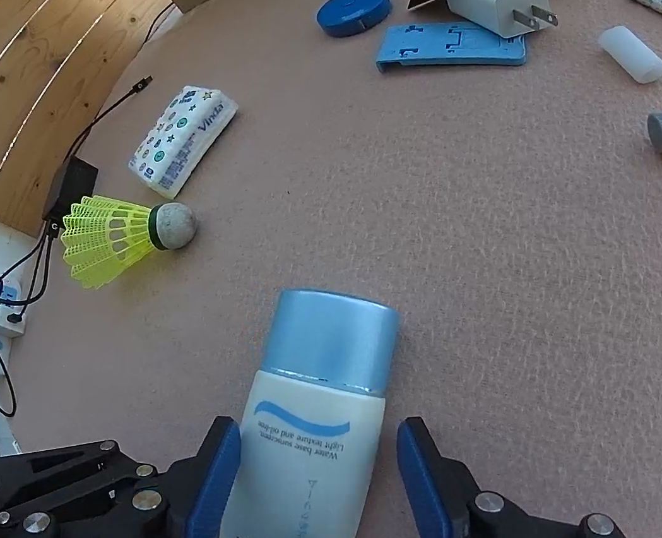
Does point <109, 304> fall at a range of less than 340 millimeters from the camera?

Yes

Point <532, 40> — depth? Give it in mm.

~152 millimeters

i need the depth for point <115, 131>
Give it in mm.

~364 millimeters

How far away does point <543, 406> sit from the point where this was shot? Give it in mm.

~102 millimeters

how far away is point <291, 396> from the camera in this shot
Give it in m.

~0.110 meters

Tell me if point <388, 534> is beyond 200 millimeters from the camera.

No

